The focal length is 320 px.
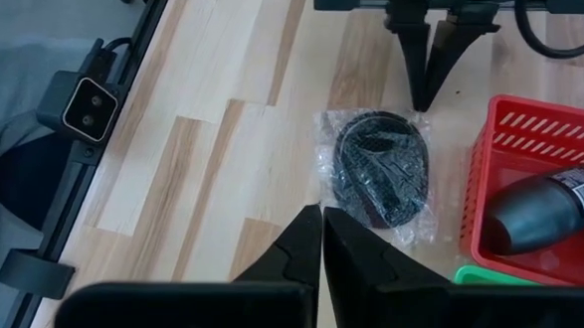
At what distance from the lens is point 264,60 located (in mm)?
303

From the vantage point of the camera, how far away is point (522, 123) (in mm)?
226

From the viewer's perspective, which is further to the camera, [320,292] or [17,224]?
[17,224]

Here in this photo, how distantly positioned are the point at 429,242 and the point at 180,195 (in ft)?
0.661

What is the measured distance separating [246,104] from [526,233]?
22.9 centimetres

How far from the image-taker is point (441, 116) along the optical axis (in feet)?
0.896

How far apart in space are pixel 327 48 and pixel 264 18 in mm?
72

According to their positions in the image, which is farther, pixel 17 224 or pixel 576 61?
pixel 17 224

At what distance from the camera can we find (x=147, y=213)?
0.268 m

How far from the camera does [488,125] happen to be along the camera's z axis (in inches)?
8.19

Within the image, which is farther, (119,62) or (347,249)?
(119,62)

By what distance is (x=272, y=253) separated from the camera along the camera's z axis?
7.0 centimetres

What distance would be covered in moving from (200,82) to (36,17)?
5.058ft

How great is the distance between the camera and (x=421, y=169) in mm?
256

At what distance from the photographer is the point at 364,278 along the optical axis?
0.208 ft

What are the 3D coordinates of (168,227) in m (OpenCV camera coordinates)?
(-0.101, 0.052, 0.263)

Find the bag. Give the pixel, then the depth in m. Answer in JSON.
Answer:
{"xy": [381, 170], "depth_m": 0.255}

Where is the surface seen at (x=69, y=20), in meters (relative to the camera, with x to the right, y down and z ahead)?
(-0.928, -0.598, 1.323)
